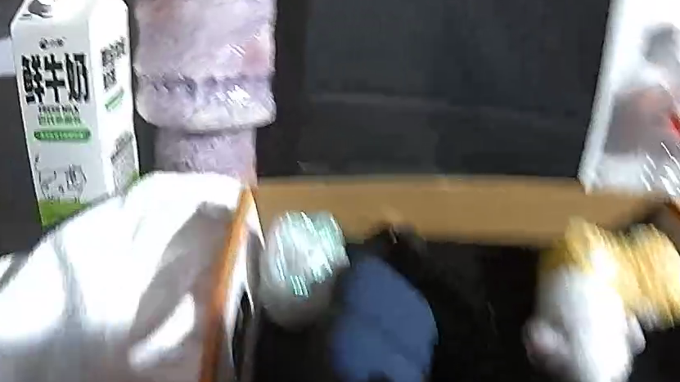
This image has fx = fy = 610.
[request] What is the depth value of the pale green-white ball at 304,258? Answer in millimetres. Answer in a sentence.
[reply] From where the picture was taken, the pale green-white ball at 304,258 is about 362 millimetres away.
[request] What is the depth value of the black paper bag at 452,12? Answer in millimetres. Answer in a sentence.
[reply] From where the picture was taken, the black paper bag at 452,12 is about 444 millimetres away.
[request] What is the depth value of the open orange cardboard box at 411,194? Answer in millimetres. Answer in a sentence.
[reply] From where the picture was taken, the open orange cardboard box at 411,194 is about 417 millimetres away.
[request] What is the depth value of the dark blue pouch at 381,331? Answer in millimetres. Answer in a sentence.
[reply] From where the picture was taken, the dark blue pouch at 381,331 is about 314 millimetres away.
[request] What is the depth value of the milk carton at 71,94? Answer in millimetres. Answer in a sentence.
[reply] From where the picture was taken, the milk carton at 71,94 is about 419 millimetres away.
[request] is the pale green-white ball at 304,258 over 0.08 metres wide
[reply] no
